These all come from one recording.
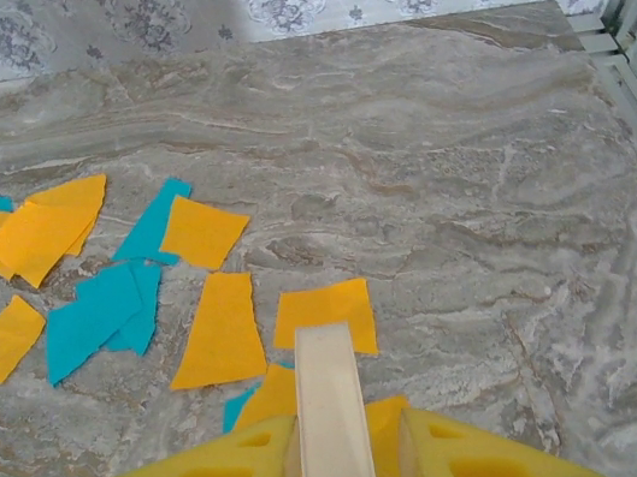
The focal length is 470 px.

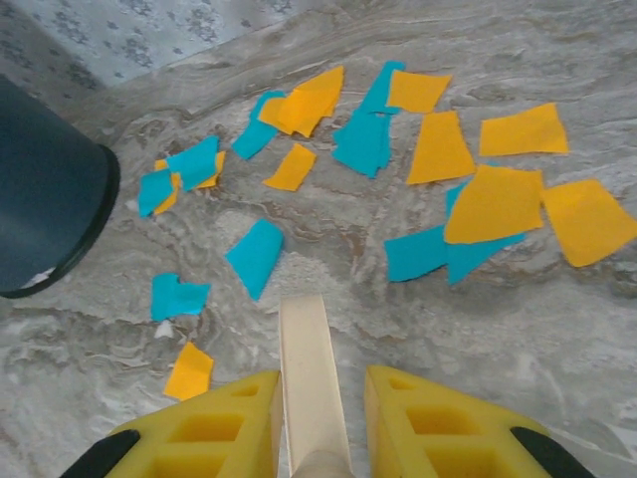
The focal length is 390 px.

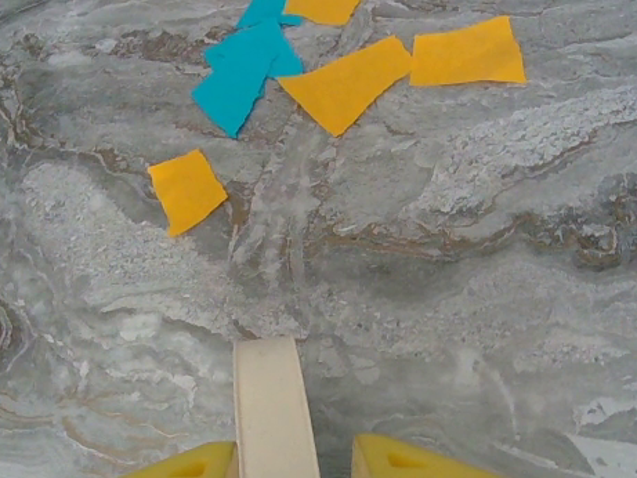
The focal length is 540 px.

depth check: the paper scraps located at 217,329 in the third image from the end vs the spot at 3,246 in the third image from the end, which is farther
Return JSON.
{"value": "spot at 3,246 in the third image from the end"}
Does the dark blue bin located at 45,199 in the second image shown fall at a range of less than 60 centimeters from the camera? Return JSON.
{"value": true}
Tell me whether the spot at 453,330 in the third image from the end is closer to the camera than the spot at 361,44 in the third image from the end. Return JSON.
{"value": true}
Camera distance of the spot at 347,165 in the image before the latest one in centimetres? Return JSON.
{"value_cm": 36.4}
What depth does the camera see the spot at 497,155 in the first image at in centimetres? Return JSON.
{"value_cm": 34.2}
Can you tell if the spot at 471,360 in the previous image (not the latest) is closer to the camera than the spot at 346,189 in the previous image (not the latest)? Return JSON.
{"value": true}
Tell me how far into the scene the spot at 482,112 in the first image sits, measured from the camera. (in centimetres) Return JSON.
{"value_cm": 36.5}
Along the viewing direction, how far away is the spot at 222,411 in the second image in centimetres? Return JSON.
{"value_cm": 7.1}
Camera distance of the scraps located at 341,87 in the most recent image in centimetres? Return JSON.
{"value_cm": 32.9}
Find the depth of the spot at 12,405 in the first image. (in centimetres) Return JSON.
{"value_cm": 28.5}
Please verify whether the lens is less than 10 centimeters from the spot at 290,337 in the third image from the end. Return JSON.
{"value": false}
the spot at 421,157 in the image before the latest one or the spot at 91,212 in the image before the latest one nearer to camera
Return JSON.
{"value": "spot at 421,157 in the image before the latest one"}
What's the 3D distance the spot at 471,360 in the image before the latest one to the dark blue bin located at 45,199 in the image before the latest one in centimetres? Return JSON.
{"value_cm": 44.6}
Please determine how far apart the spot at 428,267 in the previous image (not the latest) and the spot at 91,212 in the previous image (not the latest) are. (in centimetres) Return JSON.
{"value_cm": 39.5}
